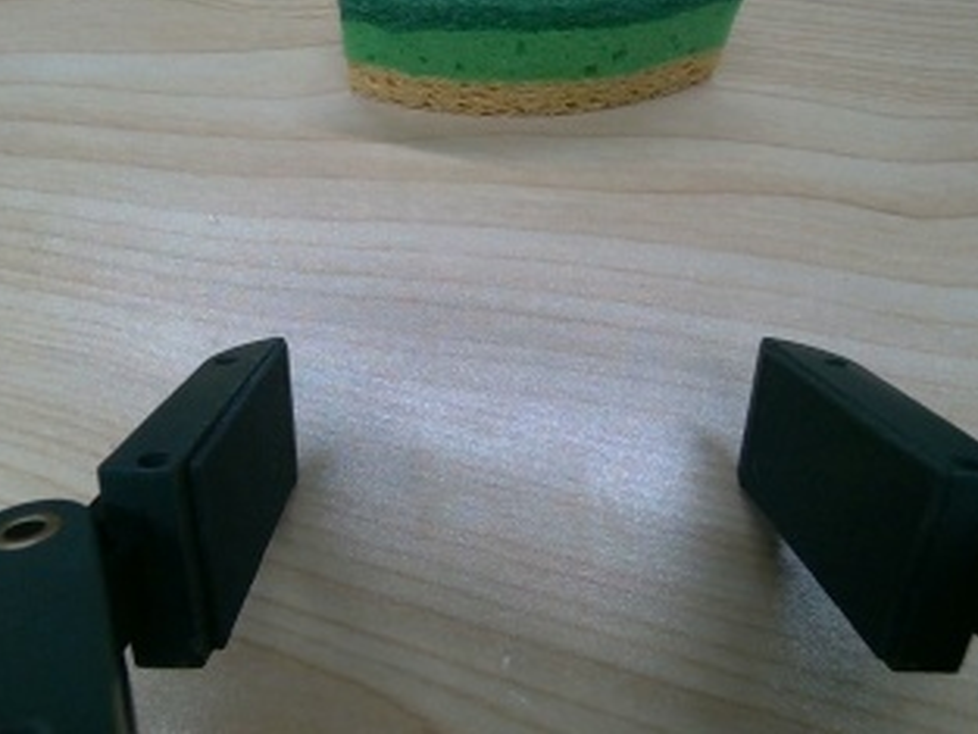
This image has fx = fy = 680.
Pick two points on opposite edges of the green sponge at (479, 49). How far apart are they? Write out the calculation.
Real span ~ 7.8 cm
Opposite edges: (345, 49), (720, 49)
Span in pixels = 720 - 345 = 375 px
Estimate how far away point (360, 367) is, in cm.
11.8
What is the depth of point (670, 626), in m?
0.099
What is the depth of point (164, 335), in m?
0.121
